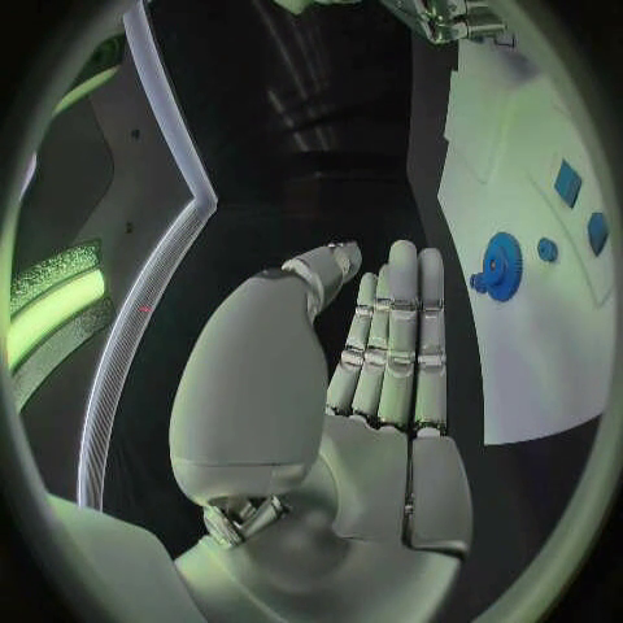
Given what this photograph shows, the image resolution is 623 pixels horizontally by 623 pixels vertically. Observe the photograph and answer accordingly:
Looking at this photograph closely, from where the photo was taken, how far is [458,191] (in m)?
0.213

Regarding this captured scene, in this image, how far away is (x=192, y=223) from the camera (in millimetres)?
1160

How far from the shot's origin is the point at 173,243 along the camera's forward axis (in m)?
1.046
